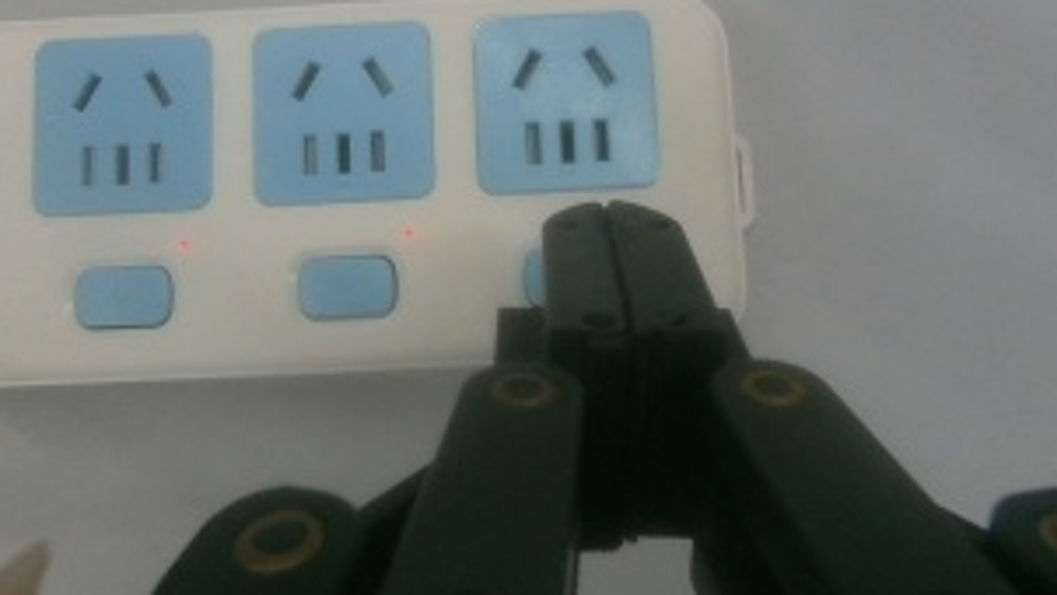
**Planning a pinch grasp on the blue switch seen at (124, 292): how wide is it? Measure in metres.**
0.011 m

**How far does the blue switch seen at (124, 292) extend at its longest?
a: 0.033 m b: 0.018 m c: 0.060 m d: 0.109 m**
b

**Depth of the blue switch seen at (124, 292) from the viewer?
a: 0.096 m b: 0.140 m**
b

